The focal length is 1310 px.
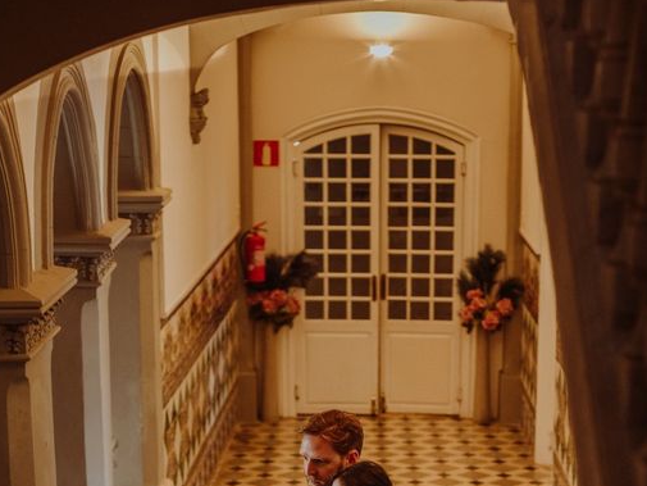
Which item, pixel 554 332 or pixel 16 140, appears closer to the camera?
pixel 16 140

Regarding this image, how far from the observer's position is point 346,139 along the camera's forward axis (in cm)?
1342

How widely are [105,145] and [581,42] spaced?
5374 mm

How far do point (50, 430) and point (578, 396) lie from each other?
4023 mm

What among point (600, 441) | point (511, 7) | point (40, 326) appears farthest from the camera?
point (40, 326)

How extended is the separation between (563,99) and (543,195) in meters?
0.21

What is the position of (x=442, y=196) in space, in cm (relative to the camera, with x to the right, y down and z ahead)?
(123, -48, 1344)

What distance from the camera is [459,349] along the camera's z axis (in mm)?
13630

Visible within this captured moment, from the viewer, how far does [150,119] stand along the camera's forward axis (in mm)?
8903

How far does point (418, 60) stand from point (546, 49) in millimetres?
10460

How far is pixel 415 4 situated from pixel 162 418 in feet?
13.4

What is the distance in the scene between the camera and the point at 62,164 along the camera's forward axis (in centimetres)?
730

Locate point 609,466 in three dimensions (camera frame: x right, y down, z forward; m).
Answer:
(0.46, 0.36, 2.07)

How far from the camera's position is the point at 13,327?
5.51 metres

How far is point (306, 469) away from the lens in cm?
493

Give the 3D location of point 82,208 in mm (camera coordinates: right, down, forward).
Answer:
(-1327, -191, 7229)

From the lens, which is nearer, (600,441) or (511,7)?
(600,441)

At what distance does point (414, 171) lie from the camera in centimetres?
1346

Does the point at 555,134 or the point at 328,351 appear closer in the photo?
the point at 555,134

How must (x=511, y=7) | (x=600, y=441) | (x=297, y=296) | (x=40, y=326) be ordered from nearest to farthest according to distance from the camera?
(x=600, y=441) < (x=511, y=7) < (x=40, y=326) < (x=297, y=296)

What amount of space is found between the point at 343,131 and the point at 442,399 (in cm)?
300

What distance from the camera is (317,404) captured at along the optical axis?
1382 centimetres

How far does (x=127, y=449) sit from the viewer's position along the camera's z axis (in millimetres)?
8883
